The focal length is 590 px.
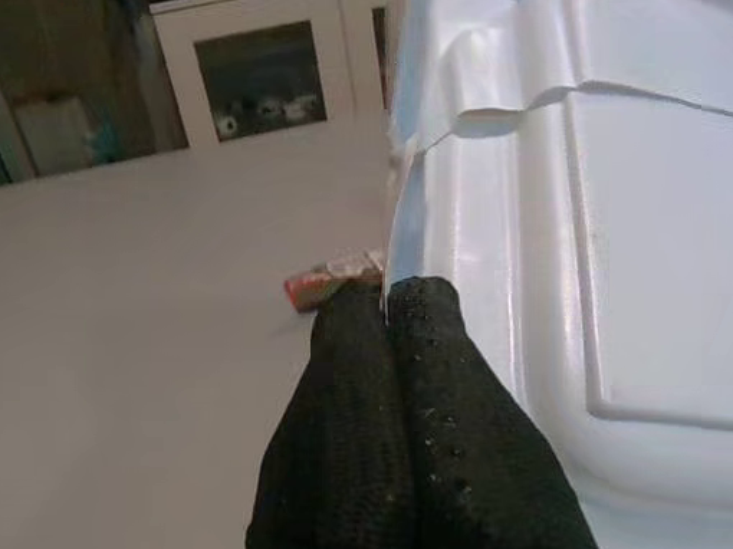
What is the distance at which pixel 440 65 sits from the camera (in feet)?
0.42

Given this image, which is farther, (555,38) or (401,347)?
(555,38)

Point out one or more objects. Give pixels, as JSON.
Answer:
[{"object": "white cabinet", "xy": [269, 69]}]

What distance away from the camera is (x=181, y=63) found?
3.331 feet

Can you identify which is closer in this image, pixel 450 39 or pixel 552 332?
pixel 552 332

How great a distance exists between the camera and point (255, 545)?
0.199 ft

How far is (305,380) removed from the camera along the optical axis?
0.240 ft

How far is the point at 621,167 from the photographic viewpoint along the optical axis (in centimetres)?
11.5

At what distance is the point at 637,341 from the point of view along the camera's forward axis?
3.79 inches

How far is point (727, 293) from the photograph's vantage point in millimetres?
104

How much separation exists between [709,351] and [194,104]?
3.540 feet

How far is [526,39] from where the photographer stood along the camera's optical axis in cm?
13.1

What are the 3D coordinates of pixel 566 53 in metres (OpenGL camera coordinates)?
(0.043, 0.047, -0.126)

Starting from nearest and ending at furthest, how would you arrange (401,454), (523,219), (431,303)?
1. (401,454)
2. (431,303)
3. (523,219)

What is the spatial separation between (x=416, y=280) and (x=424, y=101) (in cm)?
4.9

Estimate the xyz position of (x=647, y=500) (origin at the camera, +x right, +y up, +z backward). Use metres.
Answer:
(0.043, -0.034, -0.090)

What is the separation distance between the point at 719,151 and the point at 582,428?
0.227 ft

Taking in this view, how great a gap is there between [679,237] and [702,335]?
0.77 inches
